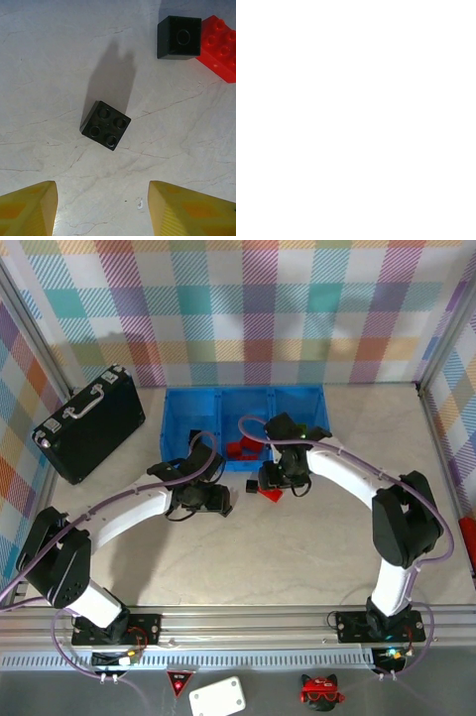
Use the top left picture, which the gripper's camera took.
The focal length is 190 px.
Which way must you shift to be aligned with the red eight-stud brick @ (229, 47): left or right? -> right
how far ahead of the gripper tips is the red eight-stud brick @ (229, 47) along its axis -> 116 mm
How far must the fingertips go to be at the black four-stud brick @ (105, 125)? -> 71 mm
